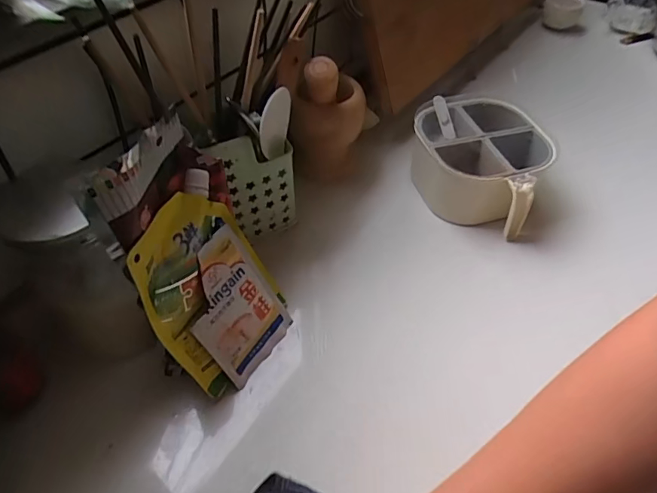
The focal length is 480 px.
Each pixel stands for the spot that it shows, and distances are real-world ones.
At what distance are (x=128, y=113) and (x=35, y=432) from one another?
301mm

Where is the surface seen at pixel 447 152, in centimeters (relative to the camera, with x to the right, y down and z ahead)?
(13.8, -10.9, 55.2)

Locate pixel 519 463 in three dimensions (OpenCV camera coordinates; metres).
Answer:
(0.116, 0.132, 0.290)

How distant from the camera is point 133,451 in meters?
0.481

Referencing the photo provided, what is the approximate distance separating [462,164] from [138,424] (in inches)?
17.58

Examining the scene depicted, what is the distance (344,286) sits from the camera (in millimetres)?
571

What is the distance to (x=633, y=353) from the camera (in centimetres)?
27.6

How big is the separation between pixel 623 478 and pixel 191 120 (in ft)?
1.341

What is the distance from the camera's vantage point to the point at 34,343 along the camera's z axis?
0.423 metres

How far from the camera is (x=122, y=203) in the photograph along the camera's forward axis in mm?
318

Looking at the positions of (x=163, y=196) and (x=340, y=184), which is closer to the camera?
(x=163, y=196)

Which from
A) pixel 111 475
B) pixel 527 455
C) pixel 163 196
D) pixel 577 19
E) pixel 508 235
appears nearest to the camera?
pixel 527 455

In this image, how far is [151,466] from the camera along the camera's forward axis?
19.26 inches

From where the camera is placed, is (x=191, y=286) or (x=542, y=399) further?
(x=191, y=286)

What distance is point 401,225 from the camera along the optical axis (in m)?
0.575

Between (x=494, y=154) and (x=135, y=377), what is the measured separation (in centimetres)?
45.8

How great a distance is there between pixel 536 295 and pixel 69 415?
51.2cm

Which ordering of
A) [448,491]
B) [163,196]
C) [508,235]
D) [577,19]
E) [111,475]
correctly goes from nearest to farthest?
[448,491]
[163,196]
[111,475]
[508,235]
[577,19]

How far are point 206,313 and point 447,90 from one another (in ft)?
1.868

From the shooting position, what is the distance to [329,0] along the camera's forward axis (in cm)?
58.9

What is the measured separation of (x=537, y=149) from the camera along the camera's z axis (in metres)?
0.564

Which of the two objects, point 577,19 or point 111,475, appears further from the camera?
point 577,19

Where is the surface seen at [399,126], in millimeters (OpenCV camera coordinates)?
(104, -175, 694)
